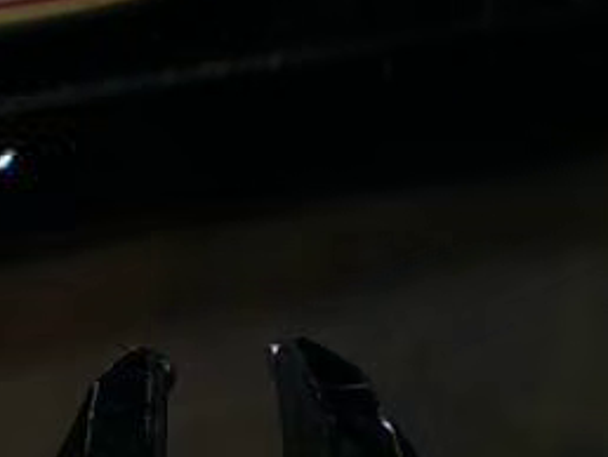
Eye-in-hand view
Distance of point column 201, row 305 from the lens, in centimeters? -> 32.2 centimeters
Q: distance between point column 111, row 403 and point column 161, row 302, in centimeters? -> 22.4 centimeters
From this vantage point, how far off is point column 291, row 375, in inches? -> 4.2 inches
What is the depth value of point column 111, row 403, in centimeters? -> 9.4 centimeters
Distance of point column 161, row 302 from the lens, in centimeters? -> 31.7 centimeters
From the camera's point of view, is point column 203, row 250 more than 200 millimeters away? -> yep
